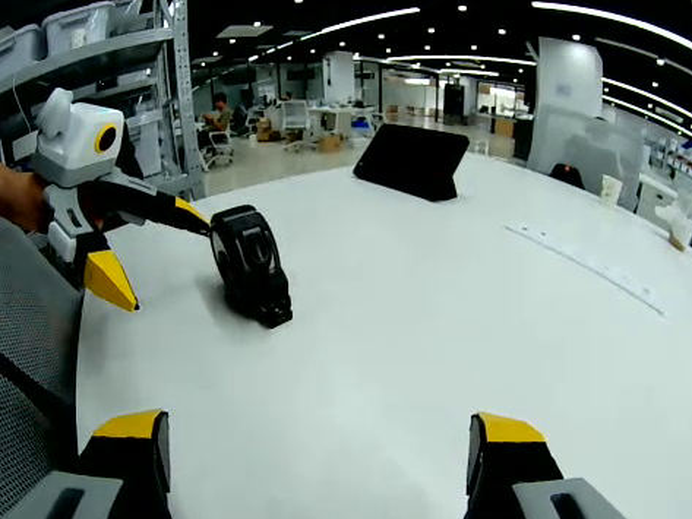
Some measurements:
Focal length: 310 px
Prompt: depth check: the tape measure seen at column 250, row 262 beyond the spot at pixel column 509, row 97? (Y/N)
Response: N

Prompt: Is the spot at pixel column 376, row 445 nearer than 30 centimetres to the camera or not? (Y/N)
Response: Y

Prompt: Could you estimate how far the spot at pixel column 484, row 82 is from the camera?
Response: Around 463.8 centimetres

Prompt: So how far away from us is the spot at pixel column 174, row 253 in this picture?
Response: Around 36.9 centimetres

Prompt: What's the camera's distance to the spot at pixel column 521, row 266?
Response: Around 34.9 centimetres

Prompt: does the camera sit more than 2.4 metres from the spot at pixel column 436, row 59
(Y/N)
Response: Y

